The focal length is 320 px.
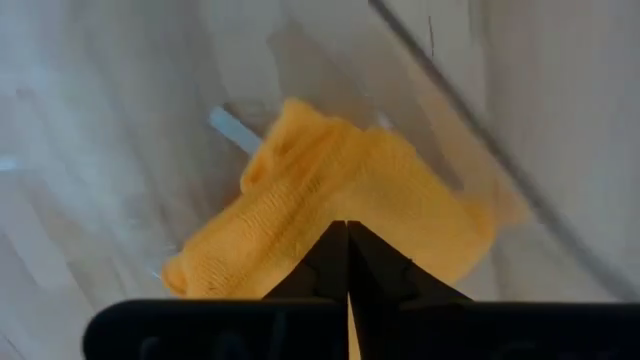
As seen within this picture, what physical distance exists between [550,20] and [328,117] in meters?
0.099

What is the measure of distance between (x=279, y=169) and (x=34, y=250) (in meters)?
0.150

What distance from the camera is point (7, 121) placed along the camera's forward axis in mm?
146

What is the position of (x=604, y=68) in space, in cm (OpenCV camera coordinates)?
(12.1, -4.9, 13.7)

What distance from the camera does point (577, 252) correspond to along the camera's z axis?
0.169 metres

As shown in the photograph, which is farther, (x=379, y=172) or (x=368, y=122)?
(x=368, y=122)

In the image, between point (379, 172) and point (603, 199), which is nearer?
point (379, 172)

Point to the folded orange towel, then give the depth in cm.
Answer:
(330, 190), 12.0 cm

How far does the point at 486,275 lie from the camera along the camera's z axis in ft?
0.571

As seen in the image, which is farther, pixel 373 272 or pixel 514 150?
pixel 514 150

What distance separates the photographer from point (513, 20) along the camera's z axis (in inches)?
5.14

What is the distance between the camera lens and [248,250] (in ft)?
0.396

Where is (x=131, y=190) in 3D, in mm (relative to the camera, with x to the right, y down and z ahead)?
(-93, 4, 157)

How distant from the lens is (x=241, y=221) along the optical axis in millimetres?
121

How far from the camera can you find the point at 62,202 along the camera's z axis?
0.524ft

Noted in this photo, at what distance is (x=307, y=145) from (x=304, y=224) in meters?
0.030

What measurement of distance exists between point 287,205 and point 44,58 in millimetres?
123

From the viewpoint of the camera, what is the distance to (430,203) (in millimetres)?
121
